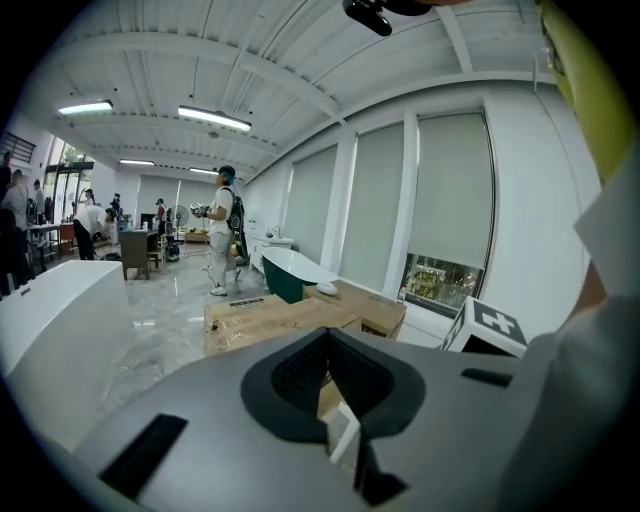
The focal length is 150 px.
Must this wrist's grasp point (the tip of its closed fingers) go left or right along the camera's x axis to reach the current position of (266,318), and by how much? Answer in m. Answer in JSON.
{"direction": "left", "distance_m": 0.217}

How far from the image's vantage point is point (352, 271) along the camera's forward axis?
6.340 feet

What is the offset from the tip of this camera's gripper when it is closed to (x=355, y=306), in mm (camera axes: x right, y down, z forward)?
(223, 312, 917)

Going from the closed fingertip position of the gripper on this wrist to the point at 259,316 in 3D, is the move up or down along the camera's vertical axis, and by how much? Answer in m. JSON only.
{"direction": "down", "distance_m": 0.183}

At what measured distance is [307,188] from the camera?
8.760ft

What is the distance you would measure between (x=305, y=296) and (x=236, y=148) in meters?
3.95

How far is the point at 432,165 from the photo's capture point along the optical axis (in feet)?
3.93

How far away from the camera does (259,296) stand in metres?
2.03

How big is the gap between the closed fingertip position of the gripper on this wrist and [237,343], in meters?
0.41

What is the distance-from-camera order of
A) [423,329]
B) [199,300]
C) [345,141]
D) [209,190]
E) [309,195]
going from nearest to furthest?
[423,329] → [199,300] → [345,141] → [309,195] → [209,190]

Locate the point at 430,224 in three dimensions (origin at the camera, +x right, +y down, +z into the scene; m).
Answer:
(1.034, -0.295, 1.260)

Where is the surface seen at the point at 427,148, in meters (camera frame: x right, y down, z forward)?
(1.105, -1.129, 1.208)

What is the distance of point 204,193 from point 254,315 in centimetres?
549.4

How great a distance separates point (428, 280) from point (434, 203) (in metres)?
0.79

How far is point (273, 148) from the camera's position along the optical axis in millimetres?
2898

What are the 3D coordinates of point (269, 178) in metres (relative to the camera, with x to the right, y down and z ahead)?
(-1.407, -2.022, 3.609)

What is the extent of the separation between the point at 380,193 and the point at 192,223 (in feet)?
19.86

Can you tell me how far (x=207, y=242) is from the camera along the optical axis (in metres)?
4.88

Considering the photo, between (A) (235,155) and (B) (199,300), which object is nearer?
(B) (199,300)

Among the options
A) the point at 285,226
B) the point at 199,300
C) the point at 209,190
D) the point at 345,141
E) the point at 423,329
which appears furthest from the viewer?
the point at 209,190

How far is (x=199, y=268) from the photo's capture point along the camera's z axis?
2516 mm

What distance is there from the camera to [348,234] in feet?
6.49

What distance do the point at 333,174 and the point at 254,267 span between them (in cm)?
248.9

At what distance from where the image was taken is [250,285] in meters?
2.34

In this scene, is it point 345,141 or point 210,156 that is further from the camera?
point 210,156

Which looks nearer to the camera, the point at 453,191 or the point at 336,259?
the point at 453,191

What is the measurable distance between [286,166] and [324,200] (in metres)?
1.52
